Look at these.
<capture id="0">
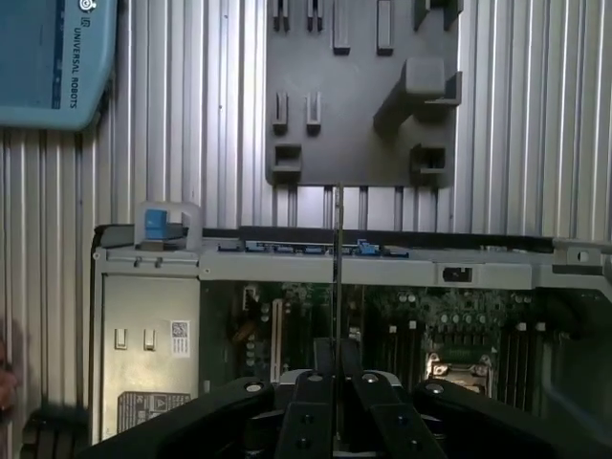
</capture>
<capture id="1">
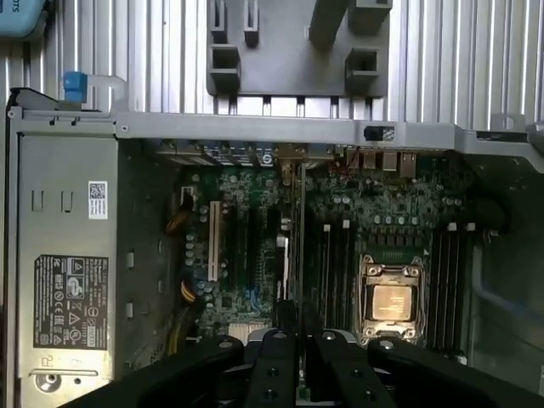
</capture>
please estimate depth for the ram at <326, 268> Roughly 37.0cm from the viewpoint.
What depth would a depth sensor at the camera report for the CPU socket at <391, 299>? About 36.7cm.
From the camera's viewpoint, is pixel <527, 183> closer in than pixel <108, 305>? No.
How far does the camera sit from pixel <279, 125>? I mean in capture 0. About 39.4cm.
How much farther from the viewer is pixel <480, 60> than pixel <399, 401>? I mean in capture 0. Just about 32.0cm.
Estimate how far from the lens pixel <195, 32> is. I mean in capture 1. The camera is 38.2cm from pixel <195, 32>.
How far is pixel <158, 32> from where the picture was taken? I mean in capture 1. That's 38.1cm.
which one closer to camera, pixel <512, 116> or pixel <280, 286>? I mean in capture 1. Pixel <512, 116>, it seems.
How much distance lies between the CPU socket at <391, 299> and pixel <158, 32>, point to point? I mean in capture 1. Just about 40.1cm.
